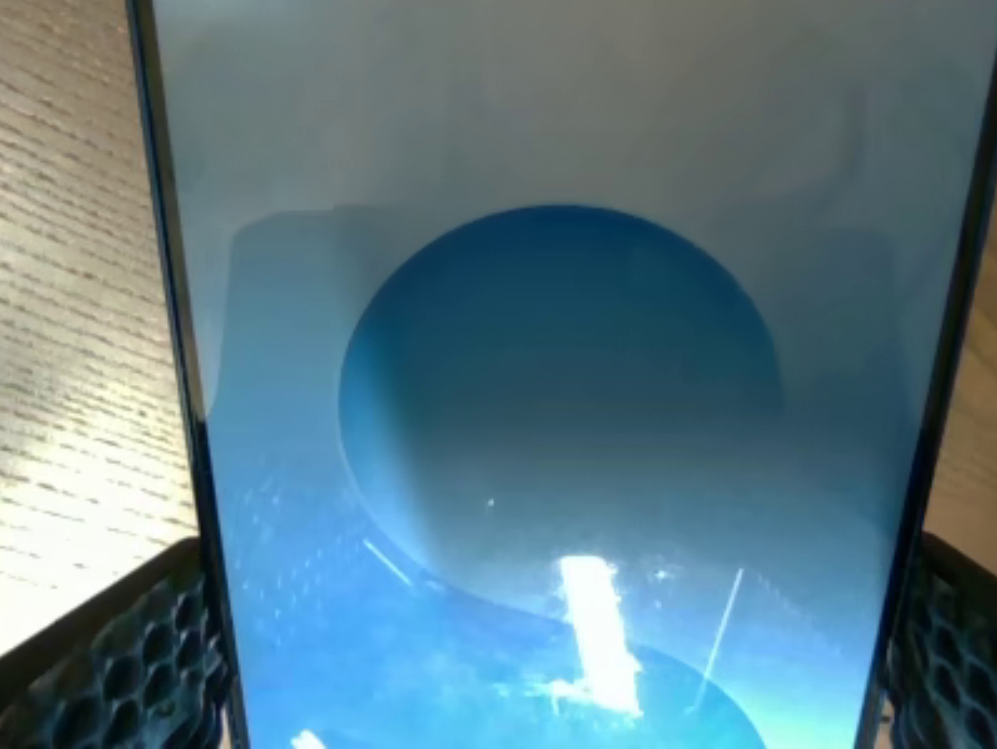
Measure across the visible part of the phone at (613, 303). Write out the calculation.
Physical span ≈ 7.6 cm
Edges: (169, 303), (968, 303)
Span in pixels = 968 − 169 = 799 px
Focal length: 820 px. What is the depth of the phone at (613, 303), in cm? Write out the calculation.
Depth = focal length × physical span / span in pixels = 820 × 7.6 / 799 = 7.8 cm
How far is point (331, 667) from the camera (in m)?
0.092
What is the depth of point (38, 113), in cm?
18.5
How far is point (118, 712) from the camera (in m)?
0.077
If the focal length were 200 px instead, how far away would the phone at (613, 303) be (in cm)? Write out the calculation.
Depth = focal length × physical span / span in pixels = 200 × 7.6 / 799 = 1.9 cm
